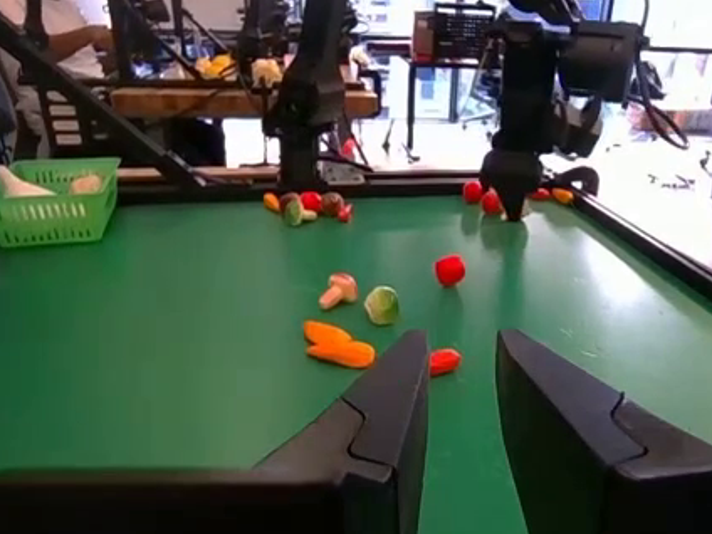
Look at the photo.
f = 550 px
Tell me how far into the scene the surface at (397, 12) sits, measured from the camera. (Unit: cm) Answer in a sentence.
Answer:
The estimated depth of the surface at (397, 12) from the camera is 342.7 cm.
